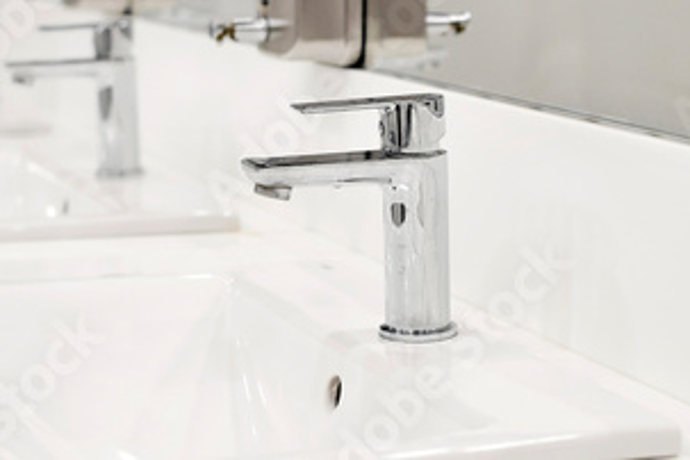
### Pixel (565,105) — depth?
about 1.8 metres

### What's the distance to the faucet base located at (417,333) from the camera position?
about 1.8 metres

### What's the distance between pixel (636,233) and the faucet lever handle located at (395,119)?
about 0.2 metres

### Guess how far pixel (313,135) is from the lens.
about 2.2 metres

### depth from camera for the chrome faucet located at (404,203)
about 1.8 metres

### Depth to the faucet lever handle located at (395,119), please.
about 1.8 metres

